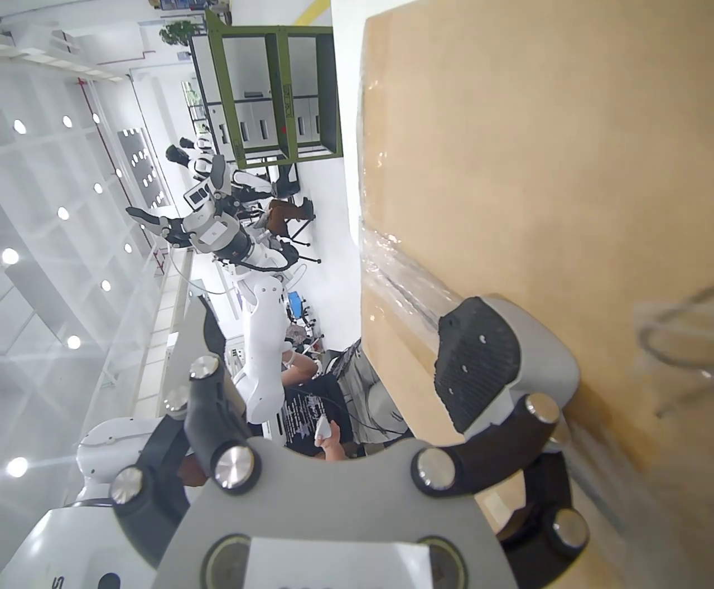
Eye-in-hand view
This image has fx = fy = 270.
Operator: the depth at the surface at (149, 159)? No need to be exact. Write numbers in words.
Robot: five thousand ninety millimetres
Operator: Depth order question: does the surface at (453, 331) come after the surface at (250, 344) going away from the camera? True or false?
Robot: false
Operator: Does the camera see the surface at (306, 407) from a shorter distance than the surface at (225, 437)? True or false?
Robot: false
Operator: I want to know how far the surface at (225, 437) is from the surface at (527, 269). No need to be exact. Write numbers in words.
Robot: one hundred three millimetres
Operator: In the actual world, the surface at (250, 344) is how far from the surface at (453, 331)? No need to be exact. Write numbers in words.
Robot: four hundred ninety-one millimetres
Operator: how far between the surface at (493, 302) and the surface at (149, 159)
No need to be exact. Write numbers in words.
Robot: six thousand nine hundred seven millimetres
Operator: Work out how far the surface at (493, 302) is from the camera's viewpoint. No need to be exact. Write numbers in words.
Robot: eighty-four millimetres
